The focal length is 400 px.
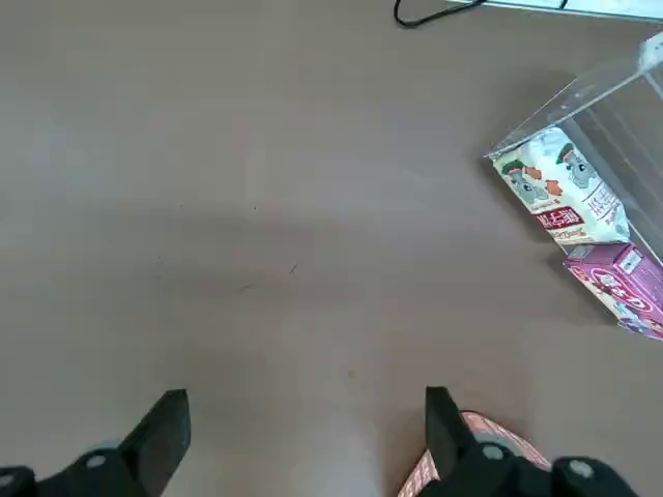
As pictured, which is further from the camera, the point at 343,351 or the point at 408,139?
the point at 343,351

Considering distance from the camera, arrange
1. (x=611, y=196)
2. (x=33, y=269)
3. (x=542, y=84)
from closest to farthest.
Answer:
(x=611, y=196) < (x=542, y=84) < (x=33, y=269)

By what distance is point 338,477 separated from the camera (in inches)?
23.78

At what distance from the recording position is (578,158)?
0.434 meters

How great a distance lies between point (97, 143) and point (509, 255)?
0.597 meters

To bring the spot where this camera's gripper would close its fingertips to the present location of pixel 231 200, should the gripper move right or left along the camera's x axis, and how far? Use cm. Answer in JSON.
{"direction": "left", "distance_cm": 13.3}

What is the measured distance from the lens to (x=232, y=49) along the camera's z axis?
53.8cm

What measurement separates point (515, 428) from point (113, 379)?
0.601 meters

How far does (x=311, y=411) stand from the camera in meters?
0.594

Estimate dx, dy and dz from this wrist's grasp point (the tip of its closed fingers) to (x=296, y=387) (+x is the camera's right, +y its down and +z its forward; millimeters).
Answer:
(-45, 148, 434)

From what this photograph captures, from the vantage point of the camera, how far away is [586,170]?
0.435 meters

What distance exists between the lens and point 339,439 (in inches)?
23.53

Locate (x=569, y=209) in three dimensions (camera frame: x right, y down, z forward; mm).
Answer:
(272, -47, 459)

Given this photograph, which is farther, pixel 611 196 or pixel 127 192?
pixel 127 192

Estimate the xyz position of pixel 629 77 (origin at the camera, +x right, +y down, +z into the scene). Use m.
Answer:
(0.268, -0.157, 0.361)

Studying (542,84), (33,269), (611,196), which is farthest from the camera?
(33,269)

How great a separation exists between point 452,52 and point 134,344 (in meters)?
0.609

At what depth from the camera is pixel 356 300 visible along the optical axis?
57.4 cm

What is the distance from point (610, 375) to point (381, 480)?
37.1 centimetres

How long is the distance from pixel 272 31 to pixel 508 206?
399 mm

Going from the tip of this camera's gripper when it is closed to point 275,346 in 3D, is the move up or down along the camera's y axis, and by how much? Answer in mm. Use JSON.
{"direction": "down", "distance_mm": 85}

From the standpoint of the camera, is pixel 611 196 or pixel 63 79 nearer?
pixel 611 196

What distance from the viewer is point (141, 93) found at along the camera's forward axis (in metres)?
0.547

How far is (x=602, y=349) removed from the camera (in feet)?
1.885

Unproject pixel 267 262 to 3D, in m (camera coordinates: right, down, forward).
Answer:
(-0.092, 0.017, 0.570)

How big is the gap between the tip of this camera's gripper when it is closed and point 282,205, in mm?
426

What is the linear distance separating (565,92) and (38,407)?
0.868 metres
